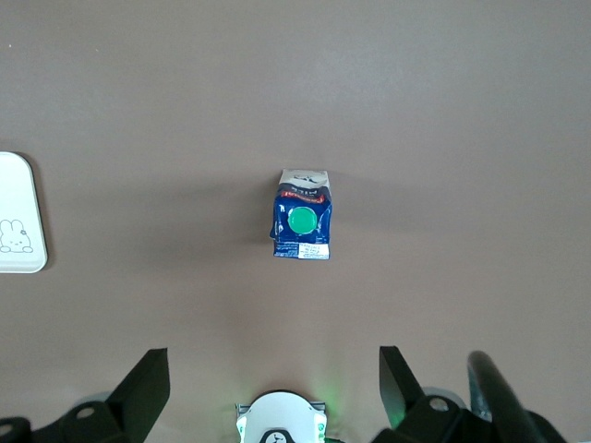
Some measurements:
1. sideways offset the dark blue gable-top milk carton @ [302, 208] vs gripper
Tell me briefly.
Close to 0.8 inches to the right.
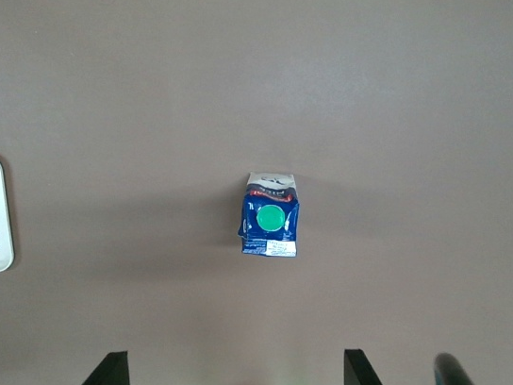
2. sideways offset the dark blue gable-top milk carton @ [270, 209] vs gripper
Tell me briefly.
Close to 1.0 inches to the right.
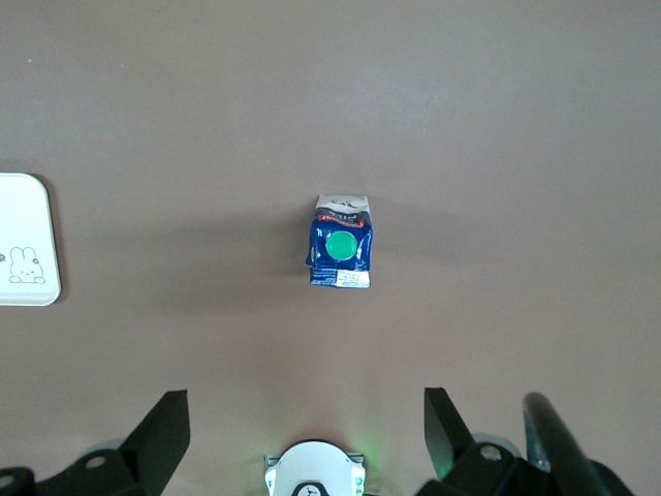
3. sideways offset the dark blue gable-top milk carton @ [341, 231] vs gripper
Tell me briefly.
Close to 0.9 inches to the right.
